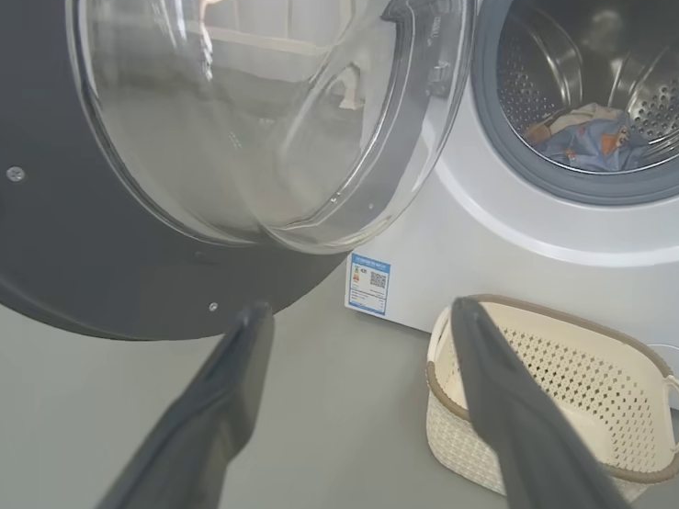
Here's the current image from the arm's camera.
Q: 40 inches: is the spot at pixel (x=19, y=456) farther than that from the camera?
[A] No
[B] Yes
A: A
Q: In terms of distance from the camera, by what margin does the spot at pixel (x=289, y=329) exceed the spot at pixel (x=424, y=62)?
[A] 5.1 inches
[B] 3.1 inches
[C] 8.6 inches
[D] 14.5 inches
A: D
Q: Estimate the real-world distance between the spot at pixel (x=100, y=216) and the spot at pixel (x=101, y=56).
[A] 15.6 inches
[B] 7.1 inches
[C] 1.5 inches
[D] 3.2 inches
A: D
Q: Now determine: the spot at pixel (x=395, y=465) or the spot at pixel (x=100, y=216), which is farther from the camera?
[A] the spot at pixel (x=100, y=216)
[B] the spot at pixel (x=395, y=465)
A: B
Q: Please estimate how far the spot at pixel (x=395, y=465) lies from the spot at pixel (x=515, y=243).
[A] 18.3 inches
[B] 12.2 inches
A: B
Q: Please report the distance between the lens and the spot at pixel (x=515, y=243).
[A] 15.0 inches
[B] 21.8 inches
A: B
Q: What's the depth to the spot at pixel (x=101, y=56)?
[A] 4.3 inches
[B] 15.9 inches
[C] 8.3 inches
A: C
